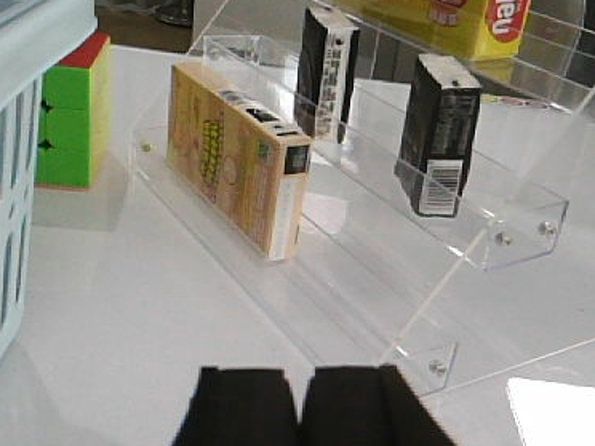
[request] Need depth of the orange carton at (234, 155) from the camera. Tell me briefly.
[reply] Maybe 0.510 m.
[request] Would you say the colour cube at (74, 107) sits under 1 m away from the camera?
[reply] yes
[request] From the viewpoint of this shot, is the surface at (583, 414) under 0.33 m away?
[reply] no
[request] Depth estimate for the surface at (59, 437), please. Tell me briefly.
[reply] The surface at (59, 437) sits about 0.351 m away.
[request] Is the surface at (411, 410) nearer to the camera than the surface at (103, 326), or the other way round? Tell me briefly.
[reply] Going with the surface at (411, 410).
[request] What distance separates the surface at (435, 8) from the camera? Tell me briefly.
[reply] Depth: 0.466 m.
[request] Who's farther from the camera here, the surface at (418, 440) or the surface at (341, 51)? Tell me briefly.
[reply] I'd go with the surface at (341, 51).
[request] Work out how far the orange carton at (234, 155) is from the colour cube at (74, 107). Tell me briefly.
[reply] Around 0.117 m.
